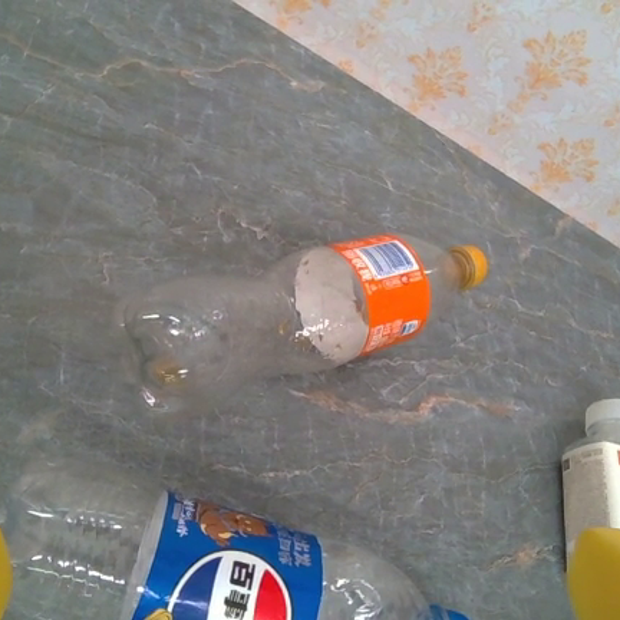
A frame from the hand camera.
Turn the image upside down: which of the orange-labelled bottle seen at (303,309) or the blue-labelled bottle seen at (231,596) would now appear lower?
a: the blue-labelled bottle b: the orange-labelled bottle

b

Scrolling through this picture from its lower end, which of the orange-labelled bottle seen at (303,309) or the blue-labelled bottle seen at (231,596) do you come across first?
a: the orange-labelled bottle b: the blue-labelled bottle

b

